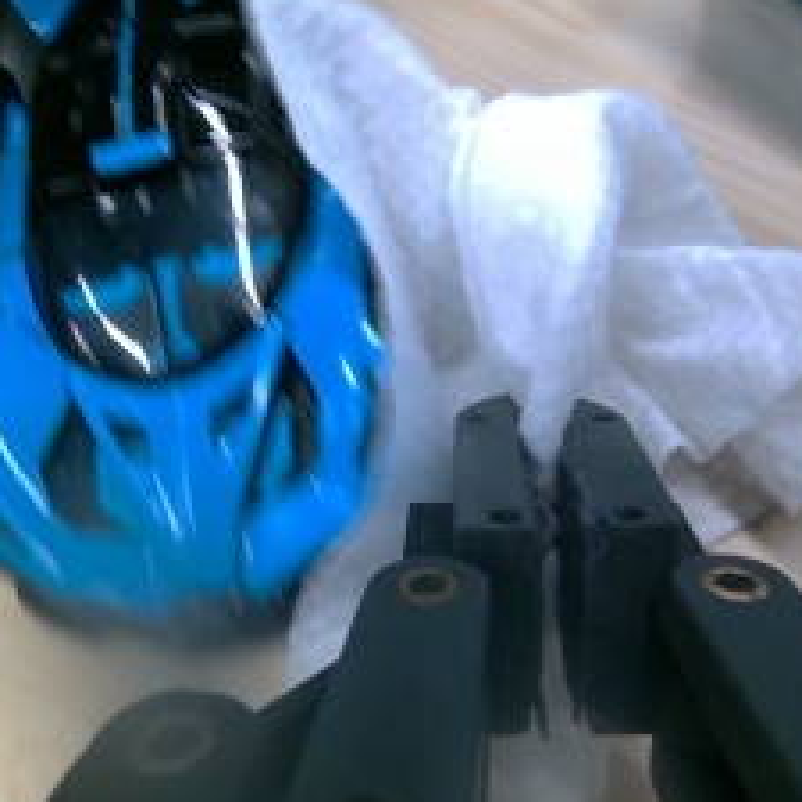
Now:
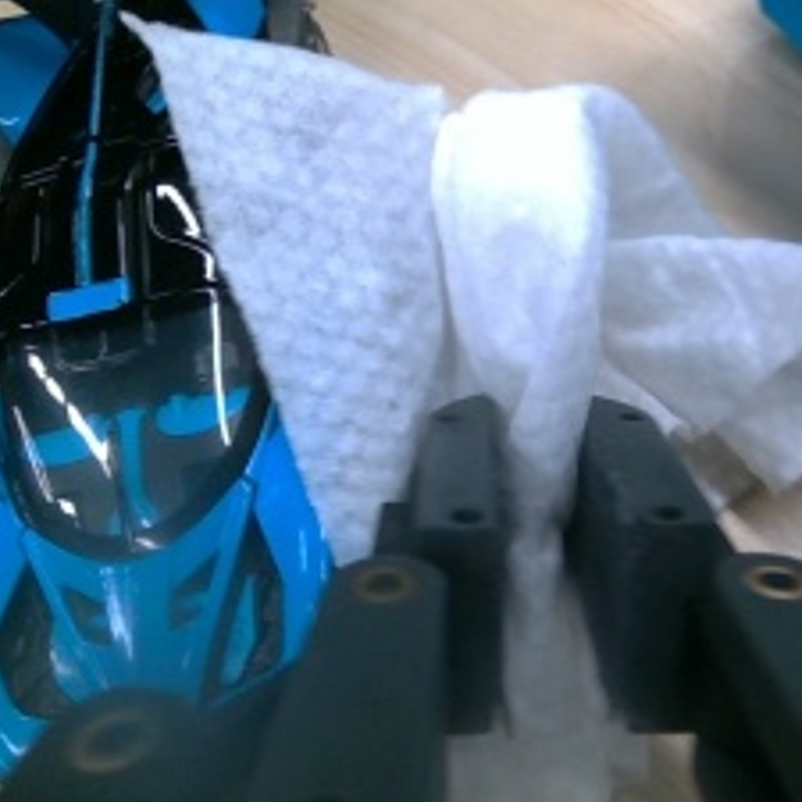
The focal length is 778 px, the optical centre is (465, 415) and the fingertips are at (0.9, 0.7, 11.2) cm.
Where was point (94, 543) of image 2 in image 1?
[134, 377]
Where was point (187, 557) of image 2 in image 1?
[224, 390]
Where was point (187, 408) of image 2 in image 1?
[220, 256]
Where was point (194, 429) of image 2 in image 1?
[228, 274]
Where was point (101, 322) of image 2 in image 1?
[140, 179]
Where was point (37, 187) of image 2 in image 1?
[75, 61]
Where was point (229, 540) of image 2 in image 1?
[266, 373]
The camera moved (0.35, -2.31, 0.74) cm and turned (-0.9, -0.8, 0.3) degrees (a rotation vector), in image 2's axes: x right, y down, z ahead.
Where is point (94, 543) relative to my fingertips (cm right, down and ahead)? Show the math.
In image 1: (134, 377)
Lens distortion: small
Corrected for the turn = (134, 377) rotated by (0.9, 0.8, -0.3) degrees = (146, 367)
Shift in y = 367 - 543 = -176 px
Pixels from centre = 367 - 415 = -48 px
Depth = (focal length · move down - pixels from centre · move ahead) / shift = (778 · (-2.31) - (-48) · 0.74) / (-176) = (-1797.18 - (-35.52)) / (-176) = -1761.66 / (-176) = 10.0 cm
Right of the camera = (x - centre x) · depth / focal length = (94 - 465) · 10.0 / 778 = -4.8 cm
Down from the camera = (y - centre y) · depth / focal length = (543 - 415) · 10.0 / 778 = 1.6 cm
Offset = (right, down, depth) - fingertips = (-4.8, 1.6, 10.0) - (0.9, 0.7, 11.2) = (-5.7, 0.9, -1.2) cm
Between the fingers? no
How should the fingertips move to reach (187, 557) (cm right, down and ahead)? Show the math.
In image 1: (224, 390)
Lens distortion: small
Corrected for the turn = (224, 390) rotated by (0.9, 0.8, -0.3) degrees = (236, 379)
Shift in y = 379 - 557 = -178 px
Pixels from centre = 379 - 415 = -36 px
Depth = (focal length · move down - pixels from centre · move ahead) / shift = (778 · (-2.31) - (-36) · 0.74) / (-178) = (-1797.18 - (-26.64)) / (-178) = -1770.54 / (-178) = 9.9 cm
Right of the camera = (x - centre x) · depth / focal length = (187 - 465) · 9.9 / 778 = -3.5 cm
Down from the camera = (y - centre y) · depth / focal length = (557 - 415) · 9.9 / 778 = 1.8 cm
Offset = (right, down, depth) - fingertips = (-3.5, 1.8, 9.9) - (0.9, 0.7, 11.2) = (-4.4, 1.1, -1.3) cm
Between the fingers? maybe
